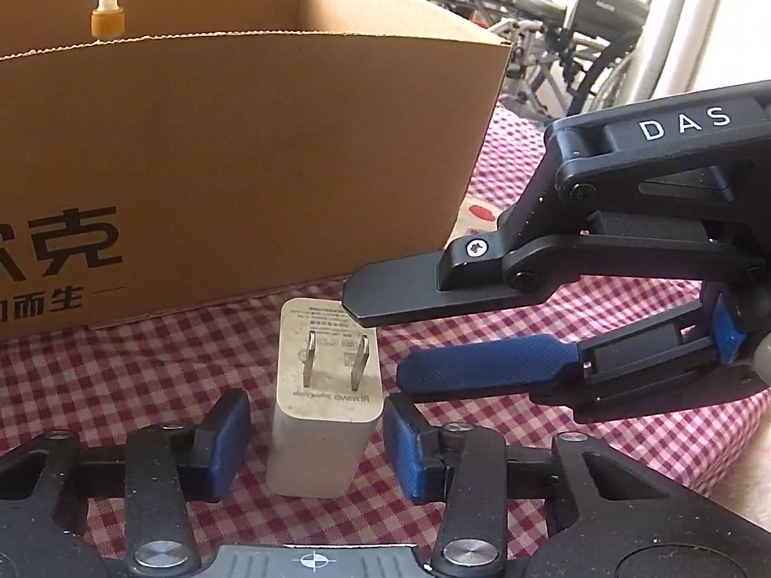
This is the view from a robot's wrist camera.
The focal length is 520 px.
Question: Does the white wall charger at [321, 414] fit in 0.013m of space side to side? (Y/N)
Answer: N

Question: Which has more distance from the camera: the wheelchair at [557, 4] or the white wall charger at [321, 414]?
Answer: the wheelchair

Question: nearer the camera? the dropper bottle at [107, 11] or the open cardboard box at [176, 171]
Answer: the open cardboard box

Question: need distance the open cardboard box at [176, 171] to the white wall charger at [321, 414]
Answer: roughly 0.091m

